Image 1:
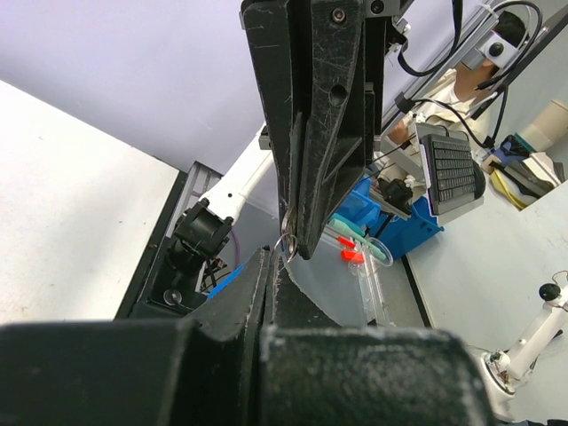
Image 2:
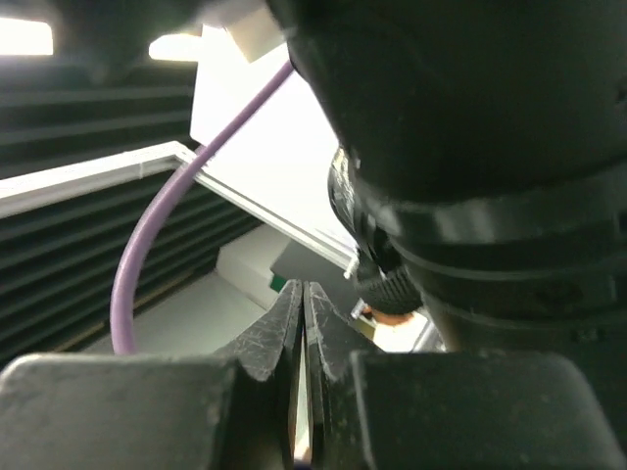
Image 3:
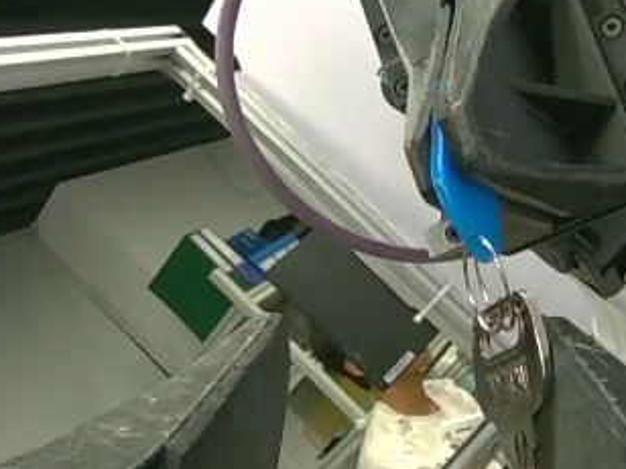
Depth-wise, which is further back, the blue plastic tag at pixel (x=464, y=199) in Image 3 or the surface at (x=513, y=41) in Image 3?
surface at (x=513, y=41) in Image 3
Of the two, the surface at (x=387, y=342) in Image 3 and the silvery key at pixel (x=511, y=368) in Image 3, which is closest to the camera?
silvery key at pixel (x=511, y=368) in Image 3
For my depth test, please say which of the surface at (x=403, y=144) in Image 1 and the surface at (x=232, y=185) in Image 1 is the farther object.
surface at (x=403, y=144) in Image 1
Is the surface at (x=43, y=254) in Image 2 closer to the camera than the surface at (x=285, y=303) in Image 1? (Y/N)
N
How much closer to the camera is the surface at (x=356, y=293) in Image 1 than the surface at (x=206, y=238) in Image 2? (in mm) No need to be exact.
2183
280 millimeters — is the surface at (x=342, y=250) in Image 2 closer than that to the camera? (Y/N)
N
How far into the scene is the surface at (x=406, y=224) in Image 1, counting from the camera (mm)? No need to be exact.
2572
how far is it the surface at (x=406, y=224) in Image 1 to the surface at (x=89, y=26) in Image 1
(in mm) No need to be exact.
2349
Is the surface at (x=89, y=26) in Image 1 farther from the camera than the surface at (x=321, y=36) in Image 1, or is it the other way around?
surface at (x=89, y=26) in Image 1
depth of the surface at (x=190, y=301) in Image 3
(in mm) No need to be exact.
3395
